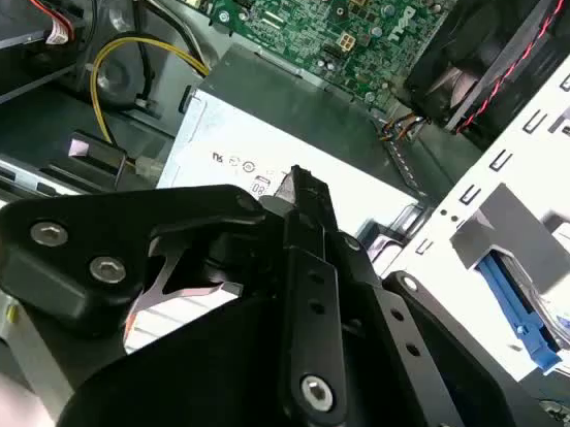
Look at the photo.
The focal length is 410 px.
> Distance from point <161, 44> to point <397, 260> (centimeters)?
roughly 22.4 centimeters
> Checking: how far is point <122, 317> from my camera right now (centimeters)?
roughly 7.1 centimeters
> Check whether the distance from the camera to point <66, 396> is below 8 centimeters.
yes
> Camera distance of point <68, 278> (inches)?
roughly 2.6 inches
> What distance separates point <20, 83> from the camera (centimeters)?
roughly 26.1 centimeters
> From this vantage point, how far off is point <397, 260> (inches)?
roughly 9.2 inches
